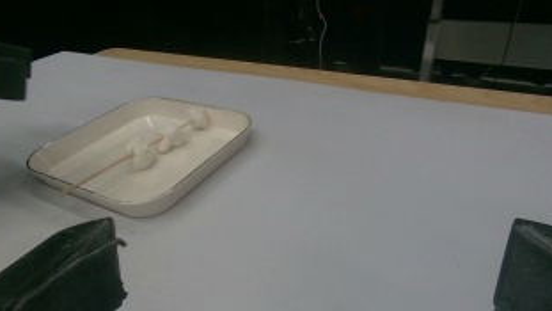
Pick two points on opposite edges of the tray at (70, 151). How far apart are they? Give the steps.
Physical span ≈ 15.6 cm
Opposite edges: (72, 195), (233, 111)
Apparent span = √((233 - 72)² + (195 - 111)²) = 182 px
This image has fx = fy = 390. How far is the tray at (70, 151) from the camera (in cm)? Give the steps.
Depth = focal length · physical span / apparent span = 390 · 15.6 / 182 = 33.4 cm
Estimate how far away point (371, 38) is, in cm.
167.4
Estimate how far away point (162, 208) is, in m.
0.269
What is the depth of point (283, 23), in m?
1.651
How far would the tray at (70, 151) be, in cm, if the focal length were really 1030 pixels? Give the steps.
Depth = focal length · physical span / apparent span = 1030 · 15.6 / 182 = 88.3 cm
